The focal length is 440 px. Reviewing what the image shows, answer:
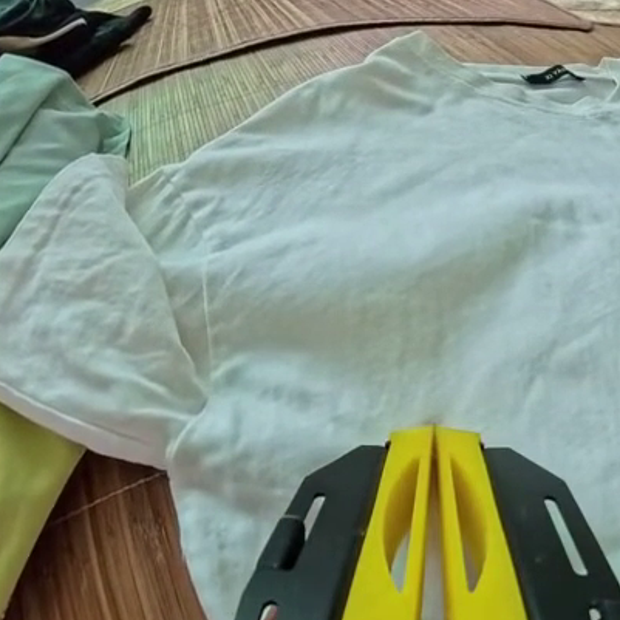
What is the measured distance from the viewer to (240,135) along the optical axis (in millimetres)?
358

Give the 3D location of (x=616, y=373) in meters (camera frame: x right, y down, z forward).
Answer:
(0.152, 0.024, 0.182)

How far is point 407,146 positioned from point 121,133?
0.931 feet

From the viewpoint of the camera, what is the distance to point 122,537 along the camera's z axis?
0.186m

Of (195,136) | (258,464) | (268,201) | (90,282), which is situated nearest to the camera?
(258,464)

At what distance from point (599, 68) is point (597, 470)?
1.618ft

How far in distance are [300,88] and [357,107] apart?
58 millimetres

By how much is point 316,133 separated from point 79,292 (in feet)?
0.689

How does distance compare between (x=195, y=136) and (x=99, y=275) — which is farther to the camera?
(x=195, y=136)

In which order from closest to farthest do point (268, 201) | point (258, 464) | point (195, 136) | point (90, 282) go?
point (258, 464), point (90, 282), point (268, 201), point (195, 136)

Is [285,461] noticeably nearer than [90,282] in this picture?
Yes

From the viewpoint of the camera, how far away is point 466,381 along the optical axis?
0.194 metres

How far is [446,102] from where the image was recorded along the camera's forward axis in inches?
14.11

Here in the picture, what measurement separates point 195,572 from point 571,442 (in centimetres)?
17.2

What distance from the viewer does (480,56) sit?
1.458ft

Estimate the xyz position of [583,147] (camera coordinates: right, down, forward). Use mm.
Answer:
(209, -149, 311)

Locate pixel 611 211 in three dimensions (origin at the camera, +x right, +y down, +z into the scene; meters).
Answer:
(0.199, -0.082, 0.258)

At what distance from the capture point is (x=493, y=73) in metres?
0.404

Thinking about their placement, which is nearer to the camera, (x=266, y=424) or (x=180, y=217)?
(x=266, y=424)

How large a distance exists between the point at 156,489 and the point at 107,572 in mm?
48

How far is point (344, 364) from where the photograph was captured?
209 mm

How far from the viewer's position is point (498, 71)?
0.407 meters

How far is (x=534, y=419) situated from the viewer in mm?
176
